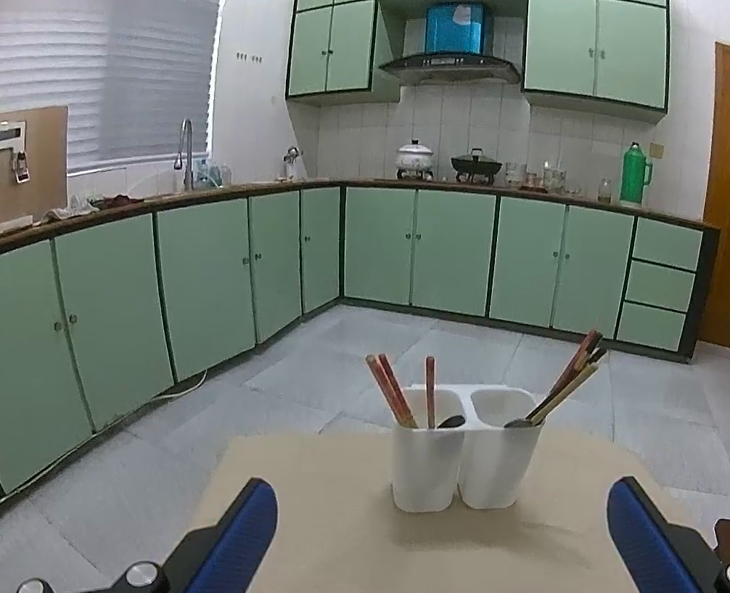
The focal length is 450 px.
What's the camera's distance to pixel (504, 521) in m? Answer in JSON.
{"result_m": 0.40}
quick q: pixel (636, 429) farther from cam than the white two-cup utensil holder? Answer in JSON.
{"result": true}
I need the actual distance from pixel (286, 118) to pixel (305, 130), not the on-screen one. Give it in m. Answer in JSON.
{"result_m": 0.24}
